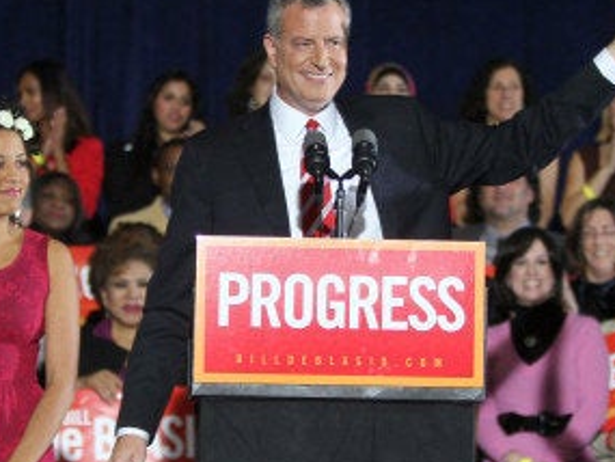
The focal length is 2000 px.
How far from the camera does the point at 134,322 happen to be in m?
6.26

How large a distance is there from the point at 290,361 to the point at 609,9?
700 cm

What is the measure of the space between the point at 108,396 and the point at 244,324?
2375 millimetres

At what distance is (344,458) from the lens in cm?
362

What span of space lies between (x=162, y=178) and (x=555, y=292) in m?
1.86

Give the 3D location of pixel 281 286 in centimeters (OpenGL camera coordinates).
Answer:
(-5, -10, -356)

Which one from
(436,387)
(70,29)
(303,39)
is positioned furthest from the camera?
(70,29)

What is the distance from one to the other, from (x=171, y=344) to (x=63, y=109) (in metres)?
4.32

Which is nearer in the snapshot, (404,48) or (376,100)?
(376,100)

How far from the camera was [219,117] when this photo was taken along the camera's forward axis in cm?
1003

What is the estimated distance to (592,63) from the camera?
13.8ft

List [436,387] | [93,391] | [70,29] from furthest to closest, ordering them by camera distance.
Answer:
[70,29], [93,391], [436,387]

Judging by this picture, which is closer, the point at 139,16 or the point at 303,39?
the point at 303,39

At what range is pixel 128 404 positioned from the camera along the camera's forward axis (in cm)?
409

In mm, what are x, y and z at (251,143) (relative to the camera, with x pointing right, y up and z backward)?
(-120, 188, -4289)

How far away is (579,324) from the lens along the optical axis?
6.38 m

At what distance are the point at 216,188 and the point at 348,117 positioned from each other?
333 millimetres

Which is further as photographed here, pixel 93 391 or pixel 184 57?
pixel 184 57

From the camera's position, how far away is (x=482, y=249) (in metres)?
3.54

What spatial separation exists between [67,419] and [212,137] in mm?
1739

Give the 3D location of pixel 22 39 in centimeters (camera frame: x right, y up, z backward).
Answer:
(-142, 96, -995)

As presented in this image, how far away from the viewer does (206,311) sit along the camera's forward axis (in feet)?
11.6

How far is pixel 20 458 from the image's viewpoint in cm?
473
